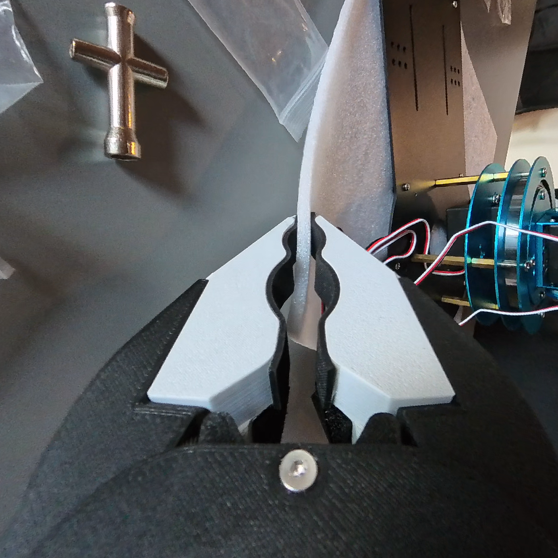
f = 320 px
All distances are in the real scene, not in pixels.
How far is it from pixel (258, 347) over to pixel (122, 370)?
3.0 centimetres.
I need to know which is nearer the camera, pixel (308, 126) or pixel (122, 370).
Pixel (122, 370).
what is distance of pixel (304, 71) to the camera
14.7 centimetres.
Compute the norm of the vector from pixel (30, 419) to pixel (304, 71).
17.0 centimetres.
Please determine how far apart pixel (308, 126) and pixel (529, 71) are.
253.5 centimetres.
Which one's nearer, pixel (532, 390) or pixel (529, 71)?
Pixel (532, 390).
Tell me if pixel (258, 347) is beyond 10 centimetres from the camera. Yes or no?
No.
How far is pixel (30, 419) from where the picture was taken?
10.3 centimetres.
